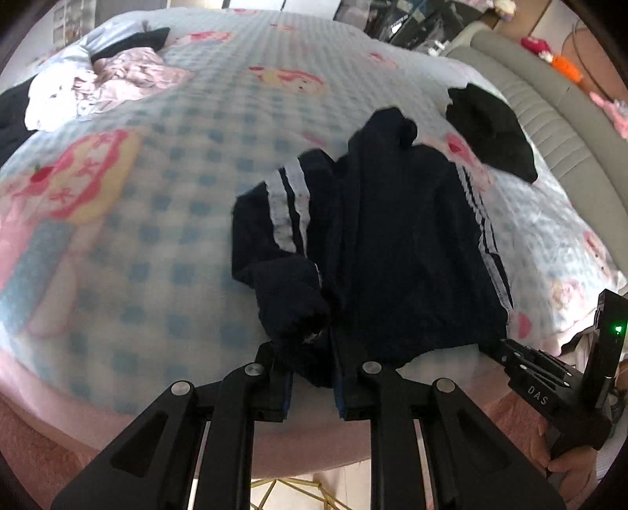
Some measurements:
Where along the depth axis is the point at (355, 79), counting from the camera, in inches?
14.8 in
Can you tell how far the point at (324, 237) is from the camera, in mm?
146 mm
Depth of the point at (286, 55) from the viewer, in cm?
36.6 cm
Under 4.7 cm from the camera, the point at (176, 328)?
no
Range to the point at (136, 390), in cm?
8.7 cm
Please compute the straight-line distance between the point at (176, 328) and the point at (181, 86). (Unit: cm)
29.6 cm
